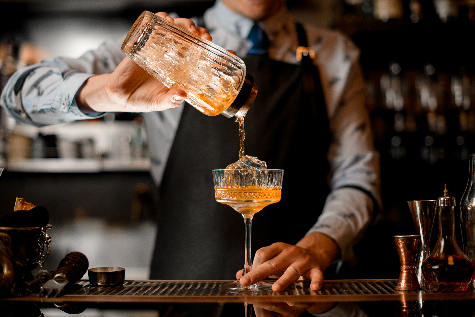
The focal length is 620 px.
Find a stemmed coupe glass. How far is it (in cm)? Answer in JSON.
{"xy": [248, 205], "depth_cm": 88.0}
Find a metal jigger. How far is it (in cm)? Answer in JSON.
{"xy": [422, 229], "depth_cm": 85.3}
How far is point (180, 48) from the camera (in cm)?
83.3
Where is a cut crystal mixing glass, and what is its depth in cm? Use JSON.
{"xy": [191, 66], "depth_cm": 84.0}
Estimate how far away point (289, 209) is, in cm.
125.6
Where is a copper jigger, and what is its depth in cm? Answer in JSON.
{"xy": [407, 261], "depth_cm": 83.0}
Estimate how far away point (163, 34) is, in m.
0.827
